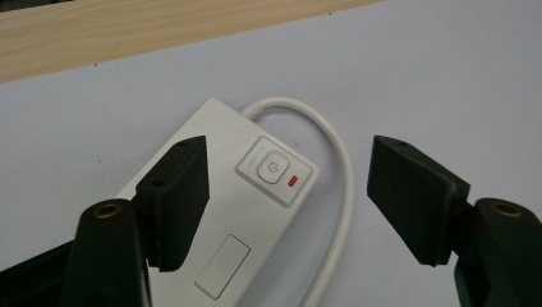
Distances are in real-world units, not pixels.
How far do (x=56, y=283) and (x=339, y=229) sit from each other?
125mm

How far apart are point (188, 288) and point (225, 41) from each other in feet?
0.598

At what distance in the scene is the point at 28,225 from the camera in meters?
0.161

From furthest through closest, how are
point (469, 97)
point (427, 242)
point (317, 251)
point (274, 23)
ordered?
1. point (274, 23)
2. point (469, 97)
3. point (317, 251)
4. point (427, 242)

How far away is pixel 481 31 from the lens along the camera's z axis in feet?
0.854

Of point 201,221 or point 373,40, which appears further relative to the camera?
point 373,40

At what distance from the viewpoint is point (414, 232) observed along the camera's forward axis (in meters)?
0.082

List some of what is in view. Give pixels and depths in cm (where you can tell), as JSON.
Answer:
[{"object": "white cable", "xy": [345, 159]}, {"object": "square power button", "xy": [272, 168], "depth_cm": 16.0}, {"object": "blank rectangular cover", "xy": [221, 265], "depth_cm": 13.9}, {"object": "white power strip", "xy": [239, 211], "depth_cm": 15.2}, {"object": "small red light", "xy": [293, 181], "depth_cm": 15.9}]

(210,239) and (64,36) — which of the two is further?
(64,36)

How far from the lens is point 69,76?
0.657 ft

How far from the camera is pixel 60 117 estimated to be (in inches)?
7.41

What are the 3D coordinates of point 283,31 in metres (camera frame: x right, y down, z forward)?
(0.010, -0.105, 0.237)

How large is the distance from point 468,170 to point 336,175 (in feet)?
0.330

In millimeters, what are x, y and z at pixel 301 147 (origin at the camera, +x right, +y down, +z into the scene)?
(21, -4, 197)

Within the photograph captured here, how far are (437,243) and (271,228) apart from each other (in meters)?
0.090

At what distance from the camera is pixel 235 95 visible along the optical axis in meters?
0.208

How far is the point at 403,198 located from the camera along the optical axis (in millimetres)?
87

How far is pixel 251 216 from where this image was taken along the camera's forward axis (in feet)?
0.496
